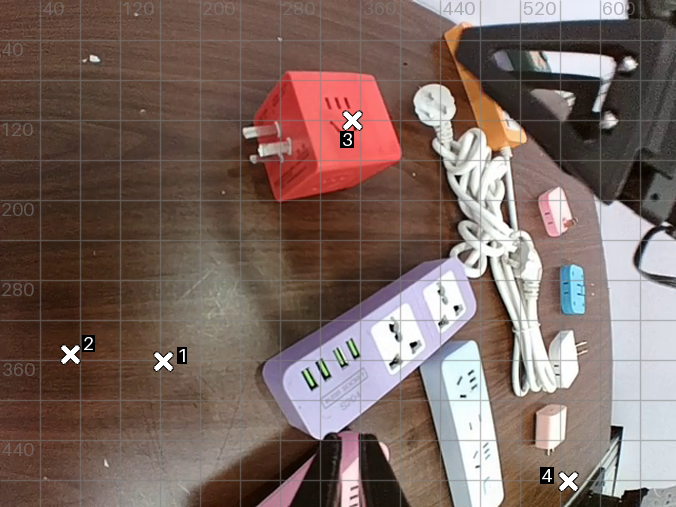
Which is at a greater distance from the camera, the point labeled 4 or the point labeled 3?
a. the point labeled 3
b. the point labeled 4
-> b
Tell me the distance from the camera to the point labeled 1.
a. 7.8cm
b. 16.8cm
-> b
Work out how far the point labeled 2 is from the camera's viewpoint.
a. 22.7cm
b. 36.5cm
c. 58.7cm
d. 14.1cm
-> d
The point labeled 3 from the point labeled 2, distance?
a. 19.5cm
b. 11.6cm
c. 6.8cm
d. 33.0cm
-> a
